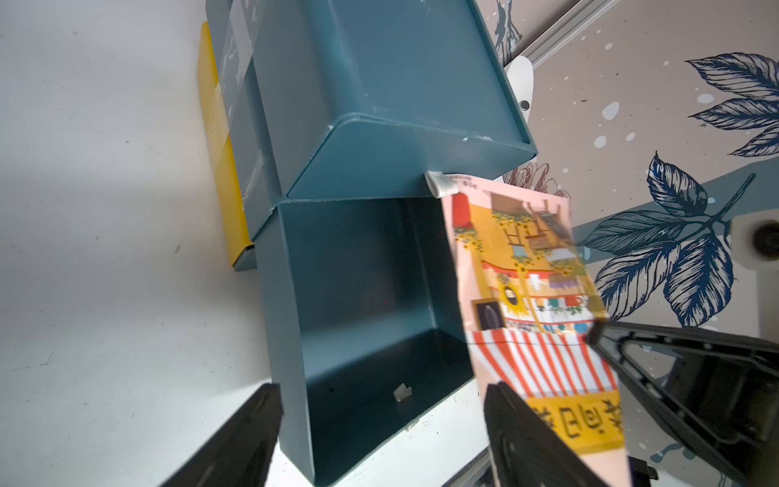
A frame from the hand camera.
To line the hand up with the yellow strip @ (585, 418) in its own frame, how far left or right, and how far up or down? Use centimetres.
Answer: Right: 10.1 centimeters, then down: 5.0 centimeters.
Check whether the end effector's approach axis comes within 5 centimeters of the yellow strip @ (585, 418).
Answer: Nope.
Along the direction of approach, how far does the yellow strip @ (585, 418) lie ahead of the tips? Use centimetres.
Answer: 2.2 centimeters.
